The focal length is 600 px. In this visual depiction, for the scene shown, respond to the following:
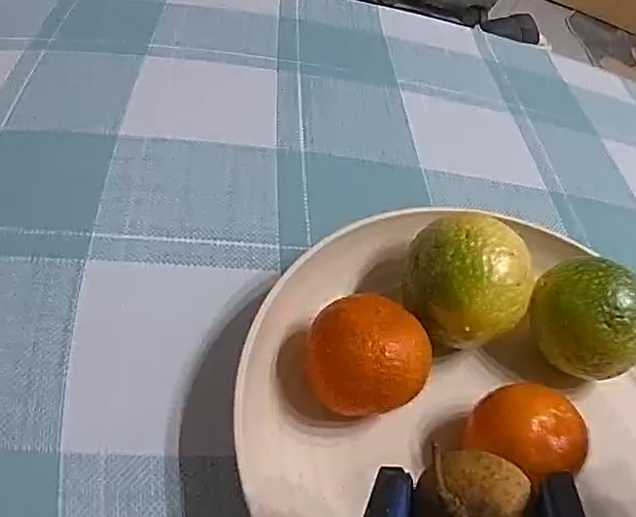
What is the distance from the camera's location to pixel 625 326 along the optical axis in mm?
220

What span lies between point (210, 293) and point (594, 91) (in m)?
0.417

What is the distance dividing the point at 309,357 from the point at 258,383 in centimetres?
2.1

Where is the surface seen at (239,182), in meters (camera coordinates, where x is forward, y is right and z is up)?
(0.299, -0.040, 0.038)

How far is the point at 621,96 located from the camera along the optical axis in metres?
0.507

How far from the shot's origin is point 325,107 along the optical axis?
36.1cm

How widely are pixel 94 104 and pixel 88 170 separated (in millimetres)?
57

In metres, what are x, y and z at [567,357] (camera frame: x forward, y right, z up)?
(0.231, 0.103, -0.041)

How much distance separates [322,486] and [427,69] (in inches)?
12.92

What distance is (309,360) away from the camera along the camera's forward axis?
0.689 ft

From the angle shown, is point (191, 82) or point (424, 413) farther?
point (191, 82)

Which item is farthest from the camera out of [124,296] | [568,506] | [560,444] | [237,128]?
[237,128]

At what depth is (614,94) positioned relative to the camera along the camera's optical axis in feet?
1.648

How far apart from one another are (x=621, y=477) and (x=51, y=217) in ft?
0.921

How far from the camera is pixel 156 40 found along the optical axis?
1.223ft

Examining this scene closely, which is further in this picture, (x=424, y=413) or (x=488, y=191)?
(x=488, y=191)

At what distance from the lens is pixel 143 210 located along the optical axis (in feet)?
0.896

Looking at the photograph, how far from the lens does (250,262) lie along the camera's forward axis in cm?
26.6

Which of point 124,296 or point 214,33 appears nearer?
point 124,296

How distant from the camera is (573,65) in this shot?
1.701 feet

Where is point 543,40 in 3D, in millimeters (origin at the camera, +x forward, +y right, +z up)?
(1845, 720, 763)

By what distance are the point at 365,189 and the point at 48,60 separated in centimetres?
22.0

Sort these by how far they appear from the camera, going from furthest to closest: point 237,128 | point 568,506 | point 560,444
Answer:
point 237,128, point 560,444, point 568,506
